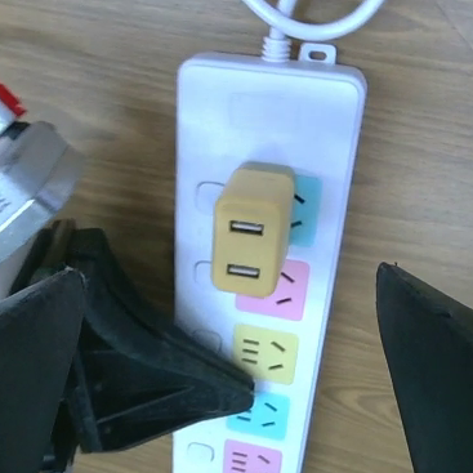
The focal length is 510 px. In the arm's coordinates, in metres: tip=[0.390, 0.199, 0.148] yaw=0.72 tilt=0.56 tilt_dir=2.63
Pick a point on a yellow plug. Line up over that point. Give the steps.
Yellow plug: at (253, 208)
Where the gripper would land: (253, 229)
Offset right in the picture ≈ 0.000 m
Offset up in the picture ≈ 0.008 m
Picture right, in the arm's axes = (cos(yaw), sin(yaw)) = (cos(0.72), sin(0.72)) = (0.752, 0.659)
Picture up, in the arm's axes = (-sin(yaw), cos(yaw)) = (-0.659, 0.752)
Move = offset right × picture right + offset up × picture up = 0.000 × (0.752, 0.659) + 0.008 × (-0.659, 0.752) = (-0.005, 0.006) m
Target = tip + move = (0.390, 0.199) + (-0.005, 0.006) = (0.385, 0.205) m
Distance to move = √((-0.005)² + 0.006²) = 0.008 m
Lined up before moving (within 0.02 m)? 0.008 < 0.02, so yes
